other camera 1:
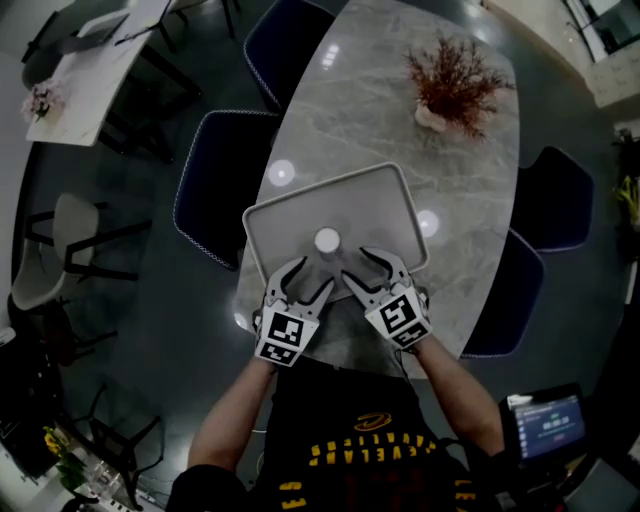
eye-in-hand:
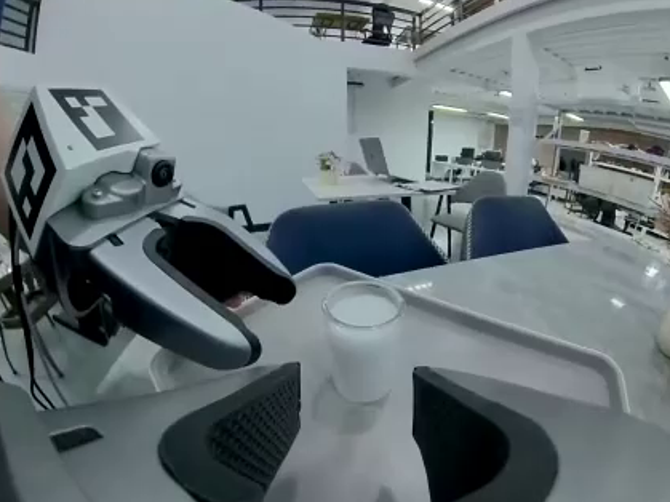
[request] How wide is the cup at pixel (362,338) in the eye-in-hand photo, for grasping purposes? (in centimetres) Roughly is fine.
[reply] The cup at pixel (362,338) in the eye-in-hand photo: about 5 cm.
